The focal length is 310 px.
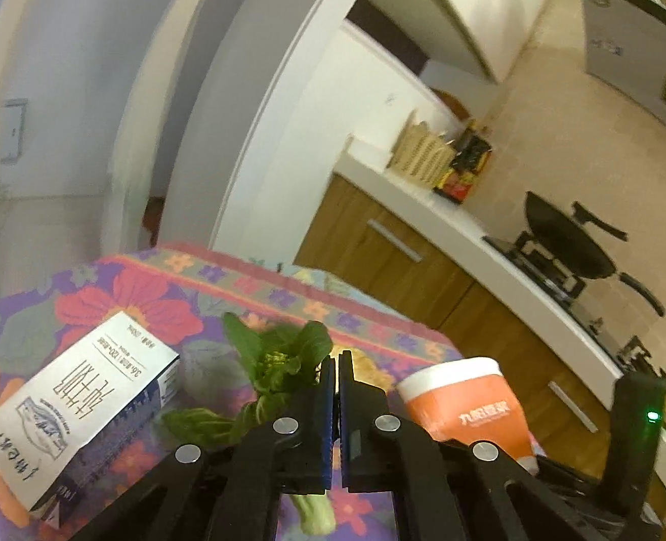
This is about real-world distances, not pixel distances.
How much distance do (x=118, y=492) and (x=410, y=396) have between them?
218mm

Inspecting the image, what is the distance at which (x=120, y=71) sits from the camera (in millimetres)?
1121

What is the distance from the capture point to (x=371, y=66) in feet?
1.829

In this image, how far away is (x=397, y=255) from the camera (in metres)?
0.622

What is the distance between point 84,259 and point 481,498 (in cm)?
153.5

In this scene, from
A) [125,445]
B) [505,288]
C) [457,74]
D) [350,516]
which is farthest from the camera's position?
[457,74]

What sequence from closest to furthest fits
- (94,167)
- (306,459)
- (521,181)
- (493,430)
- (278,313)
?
(306,459) → (493,430) → (278,313) → (521,181) → (94,167)

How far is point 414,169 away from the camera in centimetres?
76.2

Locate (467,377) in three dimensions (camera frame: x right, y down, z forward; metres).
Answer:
(0.112, 0.088, 0.230)

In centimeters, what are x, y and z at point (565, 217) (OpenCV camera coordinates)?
(50.3, -12.2, 53.2)

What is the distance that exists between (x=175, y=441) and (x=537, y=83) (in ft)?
4.448

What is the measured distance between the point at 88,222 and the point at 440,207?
164.6 centimetres

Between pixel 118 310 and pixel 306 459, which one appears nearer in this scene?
pixel 306 459

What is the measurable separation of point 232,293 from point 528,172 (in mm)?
1059

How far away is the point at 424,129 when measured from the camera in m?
0.715

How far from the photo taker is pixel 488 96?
0.948m

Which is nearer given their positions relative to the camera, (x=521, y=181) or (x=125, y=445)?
(x=125, y=445)

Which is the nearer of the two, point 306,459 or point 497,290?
point 306,459

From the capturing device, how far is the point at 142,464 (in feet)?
0.425

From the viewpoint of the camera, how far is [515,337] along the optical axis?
0.470 m

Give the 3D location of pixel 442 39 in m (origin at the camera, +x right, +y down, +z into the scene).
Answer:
(0.367, -0.802, 0.803)

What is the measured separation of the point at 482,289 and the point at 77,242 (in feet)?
5.305

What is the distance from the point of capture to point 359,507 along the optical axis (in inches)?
6.41
